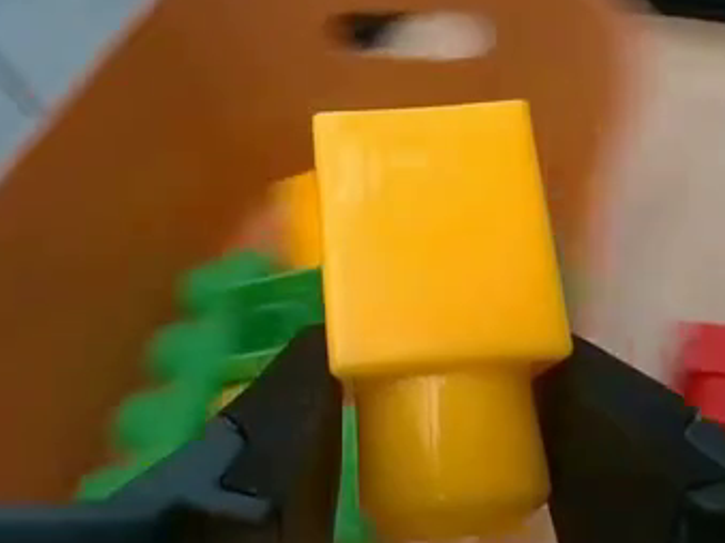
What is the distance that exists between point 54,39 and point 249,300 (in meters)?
2.116

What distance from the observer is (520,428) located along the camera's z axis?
90 mm

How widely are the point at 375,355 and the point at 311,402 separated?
0.013 m

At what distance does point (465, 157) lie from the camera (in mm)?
96

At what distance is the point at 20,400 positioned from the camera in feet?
0.737

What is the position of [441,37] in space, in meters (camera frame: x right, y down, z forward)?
(0.048, -0.141, 0.412)

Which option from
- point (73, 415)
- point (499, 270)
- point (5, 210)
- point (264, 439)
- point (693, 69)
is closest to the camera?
point (264, 439)

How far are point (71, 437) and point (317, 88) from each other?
17.0cm

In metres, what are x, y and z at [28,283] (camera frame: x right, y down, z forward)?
(-0.107, 0.004, 0.222)

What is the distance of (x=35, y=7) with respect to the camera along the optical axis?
7.192 ft

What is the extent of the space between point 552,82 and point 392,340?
20.2cm

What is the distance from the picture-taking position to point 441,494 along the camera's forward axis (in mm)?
87

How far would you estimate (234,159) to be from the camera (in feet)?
0.978

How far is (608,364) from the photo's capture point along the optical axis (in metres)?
0.091

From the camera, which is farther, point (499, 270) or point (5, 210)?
point (5, 210)

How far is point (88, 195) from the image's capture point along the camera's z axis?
237mm

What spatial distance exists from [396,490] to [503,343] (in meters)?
0.023

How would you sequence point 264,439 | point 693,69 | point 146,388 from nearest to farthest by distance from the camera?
point 264,439 < point 146,388 < point 693,69

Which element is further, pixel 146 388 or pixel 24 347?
pixel 146 388

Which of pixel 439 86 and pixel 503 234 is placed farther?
pixel 439 86

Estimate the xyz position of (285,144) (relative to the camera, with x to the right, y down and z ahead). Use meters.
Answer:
(-0.035, -0.058, 0.312)

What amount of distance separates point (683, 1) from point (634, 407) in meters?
0.375

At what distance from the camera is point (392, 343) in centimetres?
8.8
